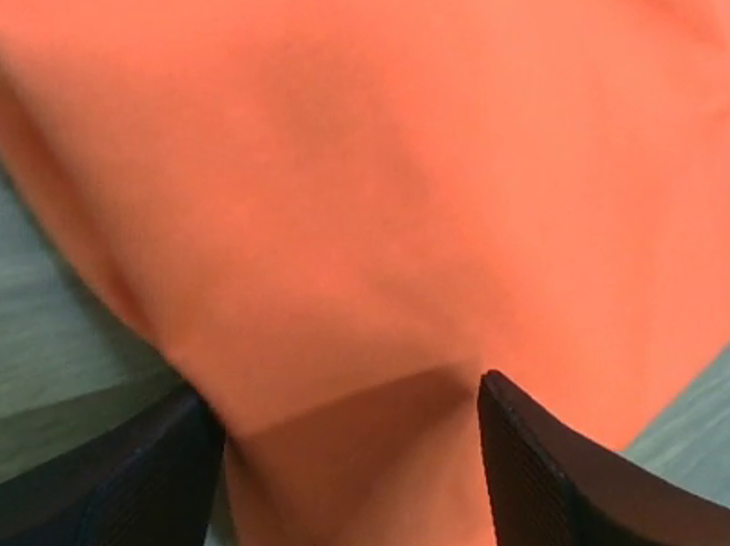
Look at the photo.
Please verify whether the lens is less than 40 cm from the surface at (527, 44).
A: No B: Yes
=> B
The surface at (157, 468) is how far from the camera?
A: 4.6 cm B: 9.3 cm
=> B
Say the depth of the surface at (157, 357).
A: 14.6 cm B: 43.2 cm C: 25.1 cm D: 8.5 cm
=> A
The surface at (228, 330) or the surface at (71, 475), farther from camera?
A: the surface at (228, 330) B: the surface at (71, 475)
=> A
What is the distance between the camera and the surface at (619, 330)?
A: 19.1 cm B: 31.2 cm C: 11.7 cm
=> A
